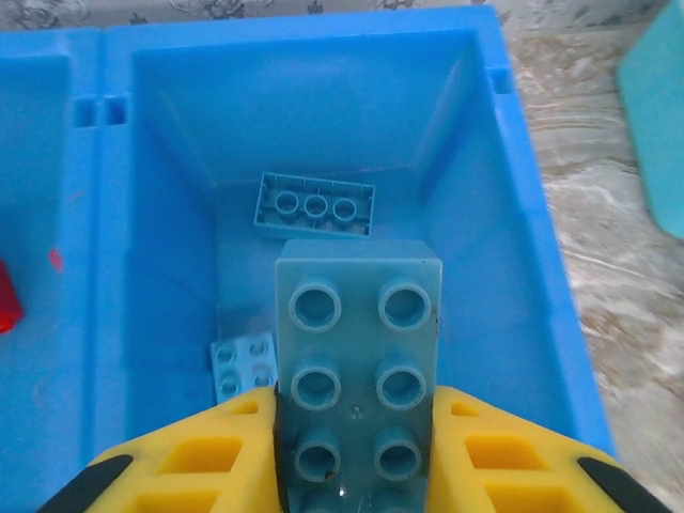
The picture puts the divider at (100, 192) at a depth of 5.4 inches.
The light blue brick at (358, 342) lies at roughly 3.1 inches from the camera.
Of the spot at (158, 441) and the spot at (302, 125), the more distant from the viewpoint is the spot at (302, 125).
